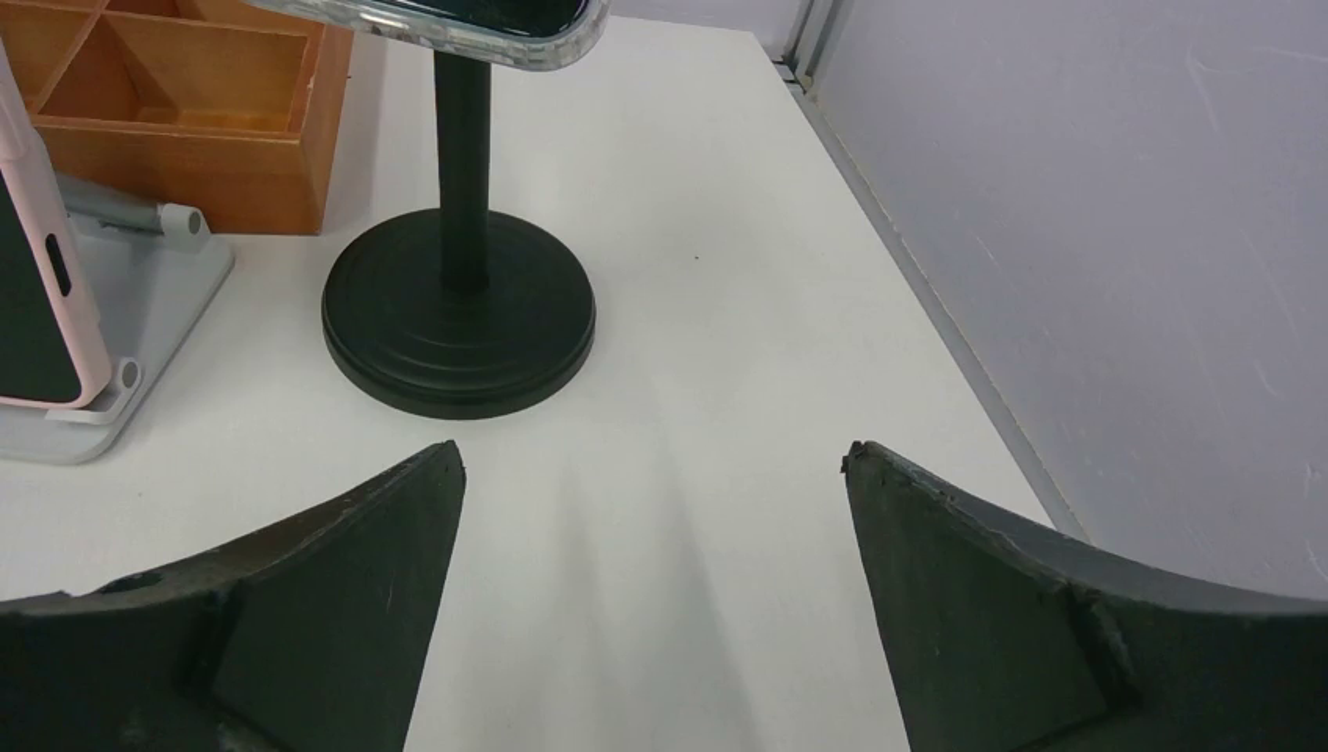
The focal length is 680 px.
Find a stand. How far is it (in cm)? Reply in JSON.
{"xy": [458, 298], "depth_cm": 28.2}
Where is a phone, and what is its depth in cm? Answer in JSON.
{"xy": [52, 348], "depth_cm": 19.6}
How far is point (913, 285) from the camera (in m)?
0.40
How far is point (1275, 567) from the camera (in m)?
0.26
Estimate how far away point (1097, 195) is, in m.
0.32
